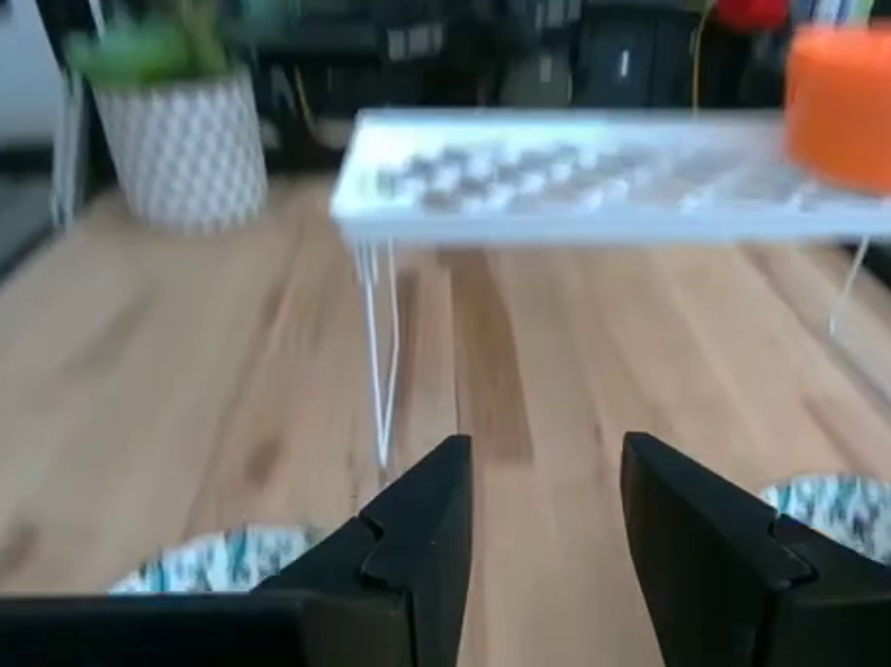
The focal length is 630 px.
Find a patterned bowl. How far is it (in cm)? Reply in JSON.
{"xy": [864, 512], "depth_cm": 27.2}
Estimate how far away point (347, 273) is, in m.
0.533
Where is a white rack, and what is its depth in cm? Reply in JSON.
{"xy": [458, 175], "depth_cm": 31.9}
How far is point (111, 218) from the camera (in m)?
0.611
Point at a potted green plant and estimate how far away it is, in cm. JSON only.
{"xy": [174, 88], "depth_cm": 52.0}
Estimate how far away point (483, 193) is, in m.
0.292
